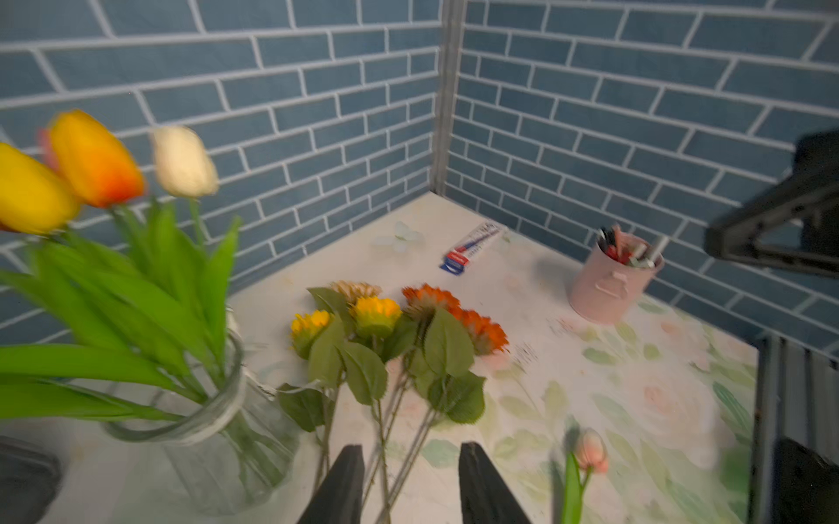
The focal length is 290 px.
You point straight at the orange tulip at column 97, row 166 after moving 172 mm left and 67 mm up.
Along the gripper's pointing direction, the orange tulip at column 97, row 166 lies ahead of the fingertips by 108 mm.
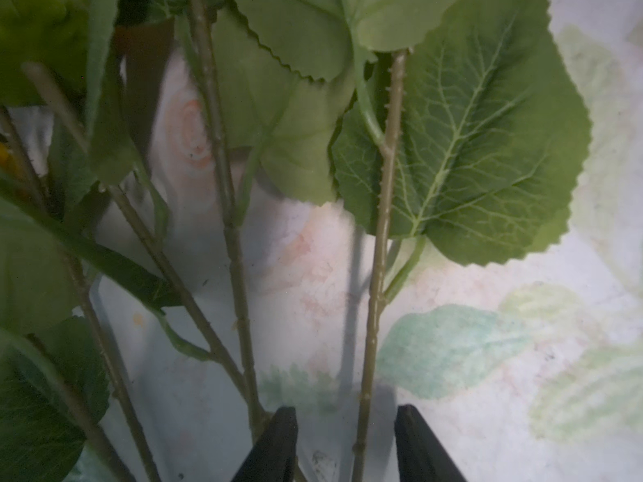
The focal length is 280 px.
You point straight at the broad serrated leaf at column 492, row 152 after moving 39 mm right and 77 mm up.
Along the gripper's pointing direction, the stem at column 388, row 146 lies ahead of the fingertips by 19 mm.
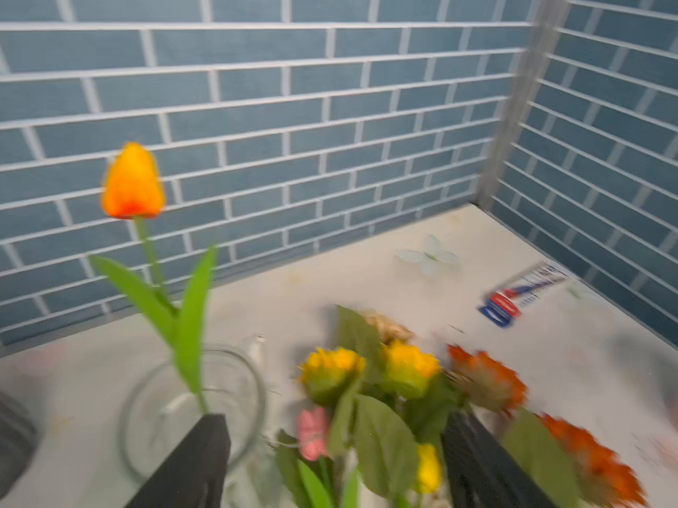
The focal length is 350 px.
You point straight at the pink tulip after moving 23 mm left and 249 mm down.
Along the gripper's pointing direction, the pink tulip lies ahead of the fingertips by 165 mm.
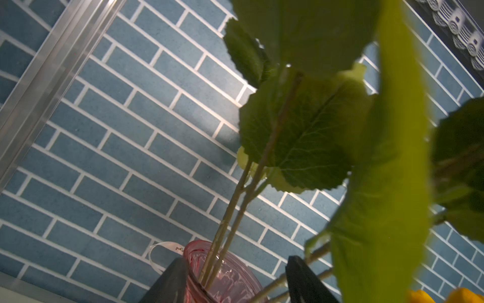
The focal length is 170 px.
You point straight at the metal corner post after moving 231 mm left and 150 mm up.
Along the gripper's pointing direction, the metal corner post lies ahead of the fingertips by 260 mm.
